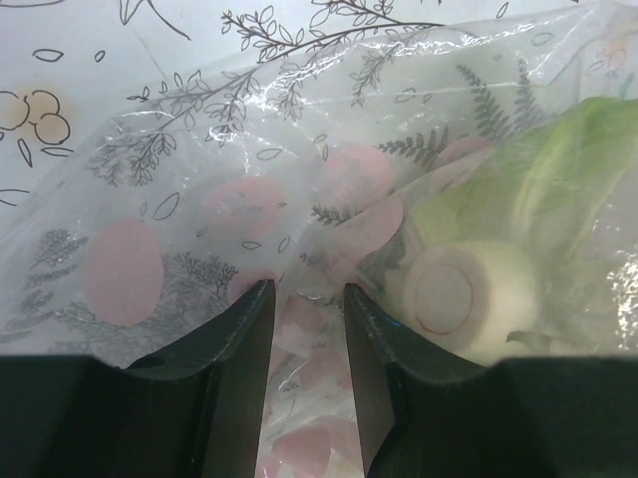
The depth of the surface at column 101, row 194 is 4.4 inches.
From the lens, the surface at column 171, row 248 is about 5.0 inches away.
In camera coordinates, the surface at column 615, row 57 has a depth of 6.4 inches.
